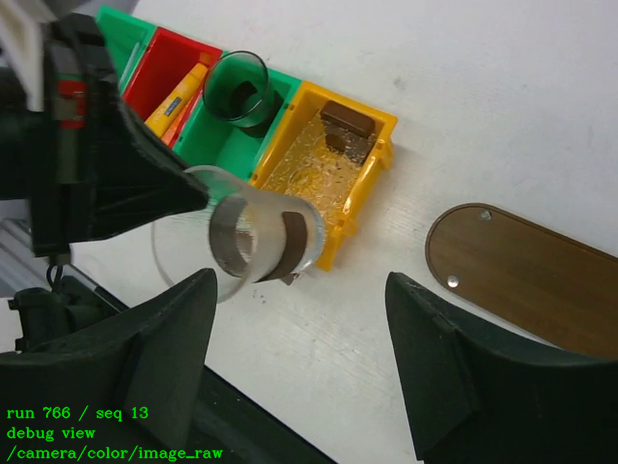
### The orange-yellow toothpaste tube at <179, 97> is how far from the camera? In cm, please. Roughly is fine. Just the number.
54

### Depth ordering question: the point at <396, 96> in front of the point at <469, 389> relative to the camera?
No

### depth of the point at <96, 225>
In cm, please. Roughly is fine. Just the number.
20

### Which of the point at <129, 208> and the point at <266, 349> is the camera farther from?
point at <266, 349>

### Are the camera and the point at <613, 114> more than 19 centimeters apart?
Yes

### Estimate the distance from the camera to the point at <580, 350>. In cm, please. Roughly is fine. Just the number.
35

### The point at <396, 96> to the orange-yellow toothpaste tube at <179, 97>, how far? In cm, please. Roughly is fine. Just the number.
30

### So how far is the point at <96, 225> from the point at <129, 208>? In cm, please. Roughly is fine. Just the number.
2

